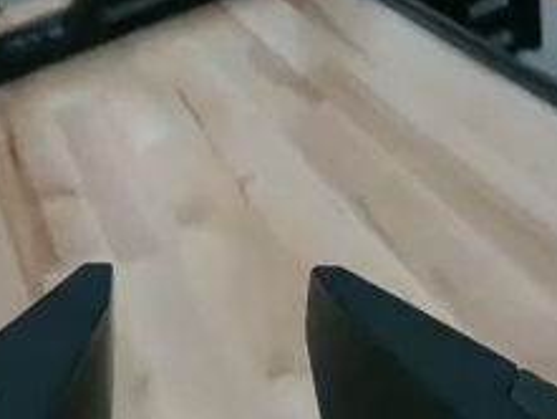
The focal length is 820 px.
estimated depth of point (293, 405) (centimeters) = 36.0
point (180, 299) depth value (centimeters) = 41.8
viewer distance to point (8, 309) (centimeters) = 43.4
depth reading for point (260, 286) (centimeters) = 41.5
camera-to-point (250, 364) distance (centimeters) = 38.0
